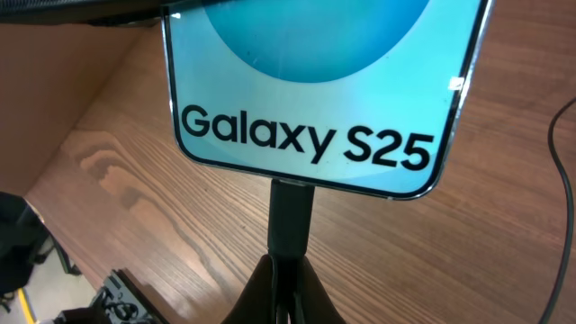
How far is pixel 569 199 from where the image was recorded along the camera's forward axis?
32.5 centimetres

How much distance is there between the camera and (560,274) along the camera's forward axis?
1.001ft

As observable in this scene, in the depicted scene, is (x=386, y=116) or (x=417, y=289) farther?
(x=417, y=289)

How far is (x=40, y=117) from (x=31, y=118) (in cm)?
1.8

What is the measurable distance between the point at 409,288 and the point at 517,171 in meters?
0.194

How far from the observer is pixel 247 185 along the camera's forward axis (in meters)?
0.483

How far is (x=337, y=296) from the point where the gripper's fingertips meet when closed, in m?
0.320

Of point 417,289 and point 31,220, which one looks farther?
point 31,220

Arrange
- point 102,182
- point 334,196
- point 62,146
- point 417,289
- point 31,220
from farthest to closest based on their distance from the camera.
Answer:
1. point 31,220
2. point 62,146
3. point 102,182
4. point 334,196
5. point 417,289

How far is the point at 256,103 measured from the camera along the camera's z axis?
0.223ft

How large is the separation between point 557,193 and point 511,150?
2.56 inches

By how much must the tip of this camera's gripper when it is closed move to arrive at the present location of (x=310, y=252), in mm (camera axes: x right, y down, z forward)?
(36, 93, 313)

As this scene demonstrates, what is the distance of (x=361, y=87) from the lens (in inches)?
2.41

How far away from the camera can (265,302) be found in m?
0.063

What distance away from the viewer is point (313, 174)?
0.232ft

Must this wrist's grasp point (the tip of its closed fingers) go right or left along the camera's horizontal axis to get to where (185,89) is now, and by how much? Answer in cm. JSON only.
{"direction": "left", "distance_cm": 2.4}

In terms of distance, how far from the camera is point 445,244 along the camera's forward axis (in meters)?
0.352

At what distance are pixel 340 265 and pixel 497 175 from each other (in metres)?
0.227

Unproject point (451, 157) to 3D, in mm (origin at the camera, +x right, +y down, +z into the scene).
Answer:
(221, -6, 386)

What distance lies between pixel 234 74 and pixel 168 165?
0.543 metres

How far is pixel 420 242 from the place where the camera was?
1.189 feet

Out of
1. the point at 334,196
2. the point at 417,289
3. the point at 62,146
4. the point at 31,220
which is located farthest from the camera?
the point at 31,220

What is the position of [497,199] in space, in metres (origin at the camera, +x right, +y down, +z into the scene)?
(0.257, 0.046, 0.350)

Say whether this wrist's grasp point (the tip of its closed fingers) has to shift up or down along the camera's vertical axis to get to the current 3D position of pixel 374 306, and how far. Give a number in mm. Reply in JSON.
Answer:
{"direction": "down", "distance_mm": 143}

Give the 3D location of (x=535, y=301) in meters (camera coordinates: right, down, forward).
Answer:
(0.263, 0.147, 0.305)

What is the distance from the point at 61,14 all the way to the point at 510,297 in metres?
0.425

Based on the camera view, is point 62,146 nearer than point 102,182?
No
